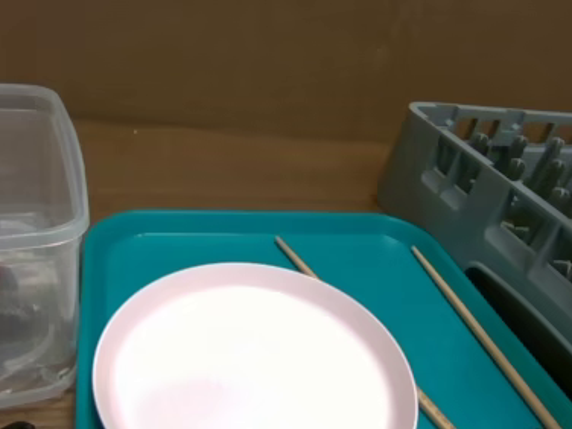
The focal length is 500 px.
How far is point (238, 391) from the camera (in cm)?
28.9
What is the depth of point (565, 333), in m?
0.338
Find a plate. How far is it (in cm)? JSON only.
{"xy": [257, 402], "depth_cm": 28.6}
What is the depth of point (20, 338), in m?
0.250
